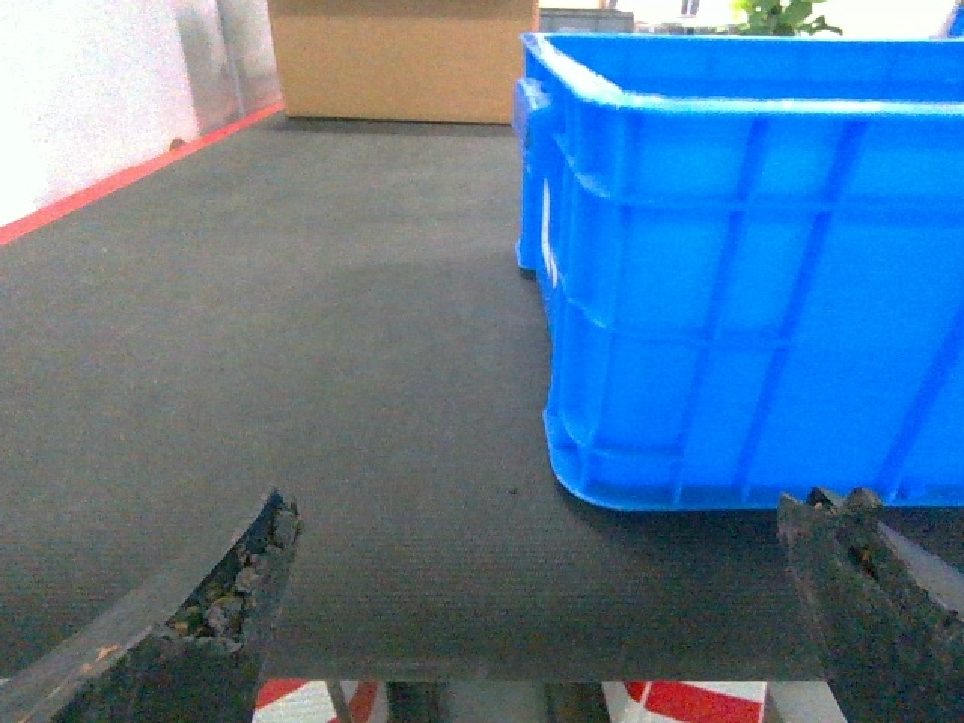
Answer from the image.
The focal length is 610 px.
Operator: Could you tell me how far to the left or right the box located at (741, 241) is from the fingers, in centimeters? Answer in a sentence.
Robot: The arm's lateral step to align the jaws with the box located at (741, 241) is 7.4 cm right.
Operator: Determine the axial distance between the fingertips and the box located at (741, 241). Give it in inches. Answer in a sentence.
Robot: Moving straight along its axis, the tool tip reaches the level of the box located at (741, 241) after 4.9 in.
